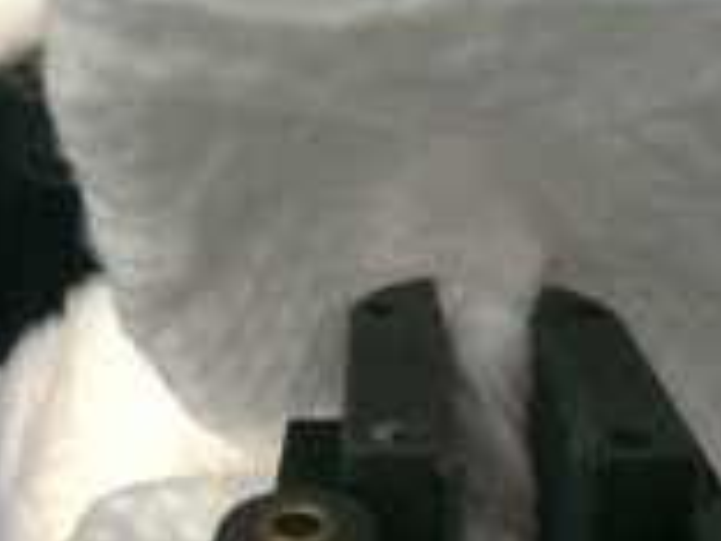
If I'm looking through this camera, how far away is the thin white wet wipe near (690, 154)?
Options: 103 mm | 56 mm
103 mm
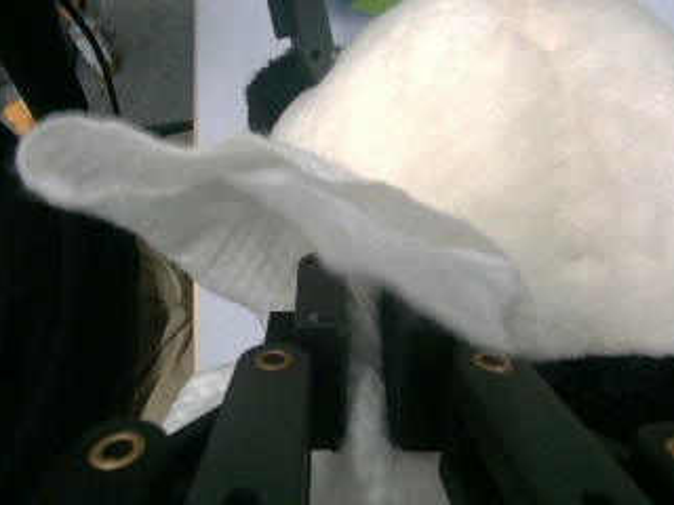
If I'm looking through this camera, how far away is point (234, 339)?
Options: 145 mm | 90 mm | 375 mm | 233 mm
233 mm
